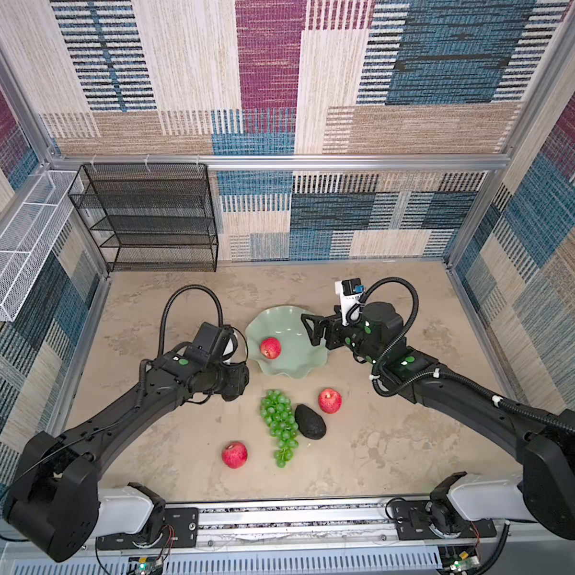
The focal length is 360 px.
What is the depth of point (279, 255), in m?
1.259
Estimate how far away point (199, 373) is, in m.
0.614
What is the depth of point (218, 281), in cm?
118.8
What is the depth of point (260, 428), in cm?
87.4
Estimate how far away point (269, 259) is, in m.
1.263
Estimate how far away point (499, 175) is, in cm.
99.1
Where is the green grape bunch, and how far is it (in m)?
(278, 413), 0.868 m
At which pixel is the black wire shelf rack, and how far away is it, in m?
(143, 217), 1.129 m
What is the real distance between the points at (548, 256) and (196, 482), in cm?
95.8
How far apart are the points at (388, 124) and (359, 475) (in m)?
0.844
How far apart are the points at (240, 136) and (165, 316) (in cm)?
51.3
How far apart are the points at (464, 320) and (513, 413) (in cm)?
66.3
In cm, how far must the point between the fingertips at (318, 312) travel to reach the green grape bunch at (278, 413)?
26.3
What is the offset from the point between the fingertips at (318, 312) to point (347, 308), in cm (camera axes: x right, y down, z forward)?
4.1, -1.2, -10.6
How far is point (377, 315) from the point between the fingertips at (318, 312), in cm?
21.1
